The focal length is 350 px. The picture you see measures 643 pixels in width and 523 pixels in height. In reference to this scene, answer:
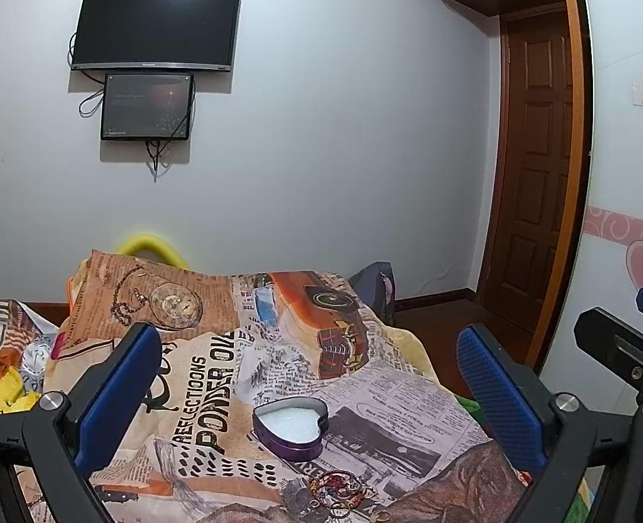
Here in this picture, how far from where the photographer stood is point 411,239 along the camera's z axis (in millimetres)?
2067

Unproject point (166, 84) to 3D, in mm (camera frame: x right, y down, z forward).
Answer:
(-642, -723, 1231)

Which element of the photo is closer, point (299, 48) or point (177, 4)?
point (177, 4)

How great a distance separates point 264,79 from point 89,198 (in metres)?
0.970

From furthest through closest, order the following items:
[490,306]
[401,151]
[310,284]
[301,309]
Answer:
[490,306] > [401,151] > [310,284] > [301,309]

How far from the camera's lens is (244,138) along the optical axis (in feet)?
4.944

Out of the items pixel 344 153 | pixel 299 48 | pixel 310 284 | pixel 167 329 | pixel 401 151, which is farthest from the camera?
pixel 401 151

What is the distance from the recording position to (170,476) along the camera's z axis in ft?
0.976

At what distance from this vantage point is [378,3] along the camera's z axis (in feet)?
5.017

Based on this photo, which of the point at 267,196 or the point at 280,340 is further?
the point at 267,196

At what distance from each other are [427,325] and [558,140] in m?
1.345

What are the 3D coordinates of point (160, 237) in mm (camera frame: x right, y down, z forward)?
(-732, -96, 1492)

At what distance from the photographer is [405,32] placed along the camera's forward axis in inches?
64.69

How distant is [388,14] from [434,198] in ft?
3.677

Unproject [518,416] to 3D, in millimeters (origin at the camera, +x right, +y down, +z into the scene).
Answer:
(50, 41, 74)

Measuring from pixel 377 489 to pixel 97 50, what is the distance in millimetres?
1661

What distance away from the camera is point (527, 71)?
1.695 meters

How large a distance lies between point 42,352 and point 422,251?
200.0 centimetres

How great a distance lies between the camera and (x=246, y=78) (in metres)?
1.421

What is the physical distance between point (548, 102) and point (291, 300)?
1872 millimetres

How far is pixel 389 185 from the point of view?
1890 millimetres

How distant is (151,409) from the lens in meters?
0.412

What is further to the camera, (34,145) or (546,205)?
(546,205)
